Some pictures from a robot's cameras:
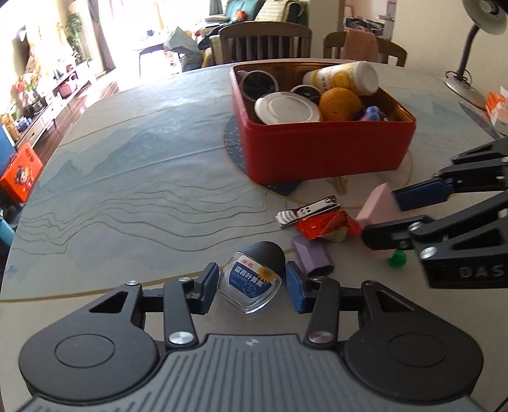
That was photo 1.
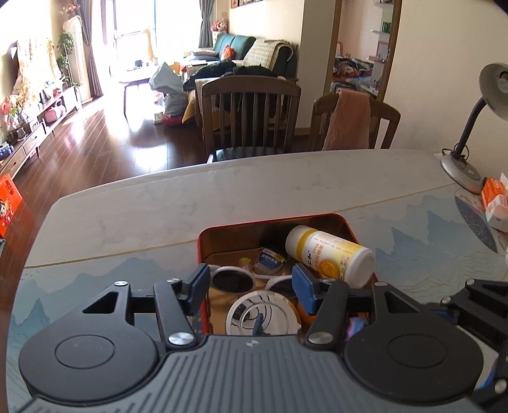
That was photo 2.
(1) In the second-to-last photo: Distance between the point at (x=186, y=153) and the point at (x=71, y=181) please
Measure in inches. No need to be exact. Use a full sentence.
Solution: The straight-line distance between the point at (x=186, y=153) and the point at (x=71, y=181) is 7 inches.
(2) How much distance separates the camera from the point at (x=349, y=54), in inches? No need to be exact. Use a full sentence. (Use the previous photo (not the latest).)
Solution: The photo places the point at (x=349, y=54) at a depth of 31 inches.
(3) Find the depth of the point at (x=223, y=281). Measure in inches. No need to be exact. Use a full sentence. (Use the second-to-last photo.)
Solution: Seen from the camera, the point at (x=223, y=281) lies at a depth of 6 inches.
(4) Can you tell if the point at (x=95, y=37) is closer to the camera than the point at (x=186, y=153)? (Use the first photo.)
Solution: nope
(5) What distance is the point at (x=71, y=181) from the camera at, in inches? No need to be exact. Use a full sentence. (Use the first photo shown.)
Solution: The distance between the lens and the point at (x=71, y=181) is 10 inches.
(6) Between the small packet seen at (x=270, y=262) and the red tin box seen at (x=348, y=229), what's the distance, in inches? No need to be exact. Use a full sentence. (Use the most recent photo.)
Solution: The small packet seen at (x=270, y=262) and the red tin box seen at (x=348, y=229) are 4 inches apart.
